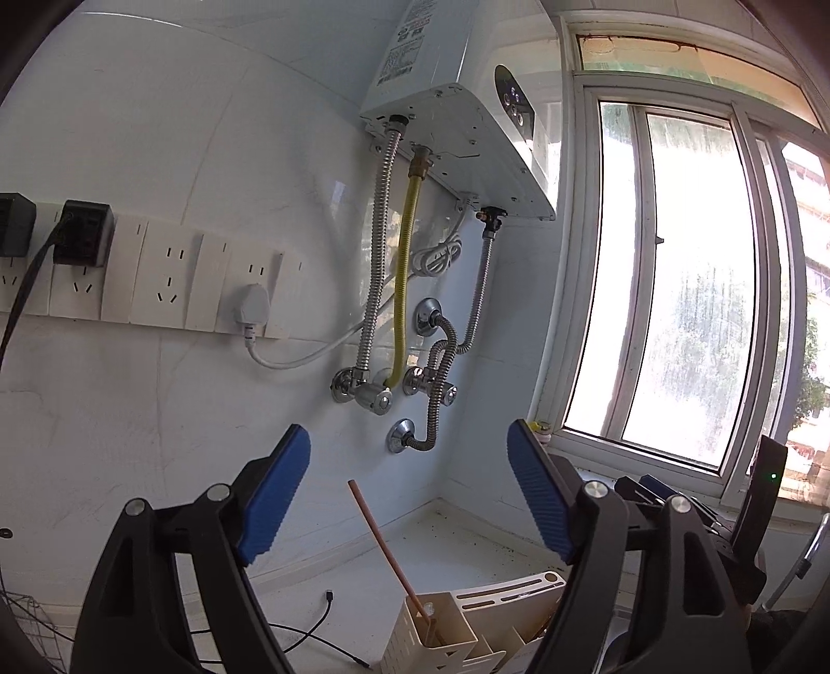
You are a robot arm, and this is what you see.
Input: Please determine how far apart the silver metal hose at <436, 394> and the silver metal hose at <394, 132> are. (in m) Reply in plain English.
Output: Straight-line distance, the silver metal hose at <436, 394> to the silver metal hose at <394, 132>: 0.338m.
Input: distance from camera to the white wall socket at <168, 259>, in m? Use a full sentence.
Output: The white wall socket at <168, 259> is at a depth of 0.207m.
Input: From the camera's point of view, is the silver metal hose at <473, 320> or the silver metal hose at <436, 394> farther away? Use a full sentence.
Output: Measured from the camera, the farther of the silver metal hose at <436, 394> and the silver metal hose at <473, 320> is the silver metal hose at <473, 320>.
